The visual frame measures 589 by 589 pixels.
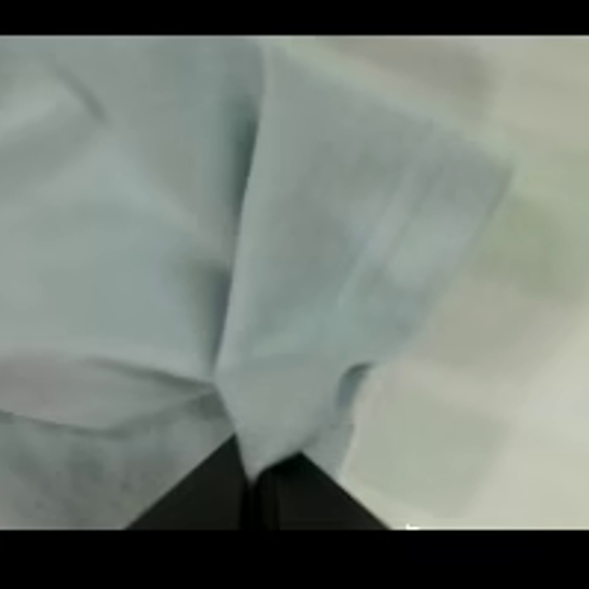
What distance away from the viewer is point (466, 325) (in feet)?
0.66

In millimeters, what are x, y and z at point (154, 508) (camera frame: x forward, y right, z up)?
(137, -29, -44)

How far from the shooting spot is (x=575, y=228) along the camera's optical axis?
18.4 centimetres

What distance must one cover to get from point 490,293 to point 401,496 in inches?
3.01

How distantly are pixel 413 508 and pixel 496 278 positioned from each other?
84mm

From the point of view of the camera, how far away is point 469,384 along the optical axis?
20.6cm

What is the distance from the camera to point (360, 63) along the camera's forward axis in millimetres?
180

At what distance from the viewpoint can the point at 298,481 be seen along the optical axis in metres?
0.15

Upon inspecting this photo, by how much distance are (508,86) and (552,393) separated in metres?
0.09

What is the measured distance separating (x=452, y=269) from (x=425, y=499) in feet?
0.26

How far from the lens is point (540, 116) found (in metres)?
0.17

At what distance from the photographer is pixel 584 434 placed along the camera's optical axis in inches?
8.09

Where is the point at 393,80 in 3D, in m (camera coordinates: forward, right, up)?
(0.181, 0.026, 0.056)

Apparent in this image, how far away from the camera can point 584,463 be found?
20.9cm

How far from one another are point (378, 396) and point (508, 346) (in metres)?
0.04

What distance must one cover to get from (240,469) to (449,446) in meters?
0.08

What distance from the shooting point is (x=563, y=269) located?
18.8 cm

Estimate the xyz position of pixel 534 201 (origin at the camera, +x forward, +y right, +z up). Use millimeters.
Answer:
(183, 63, 24)
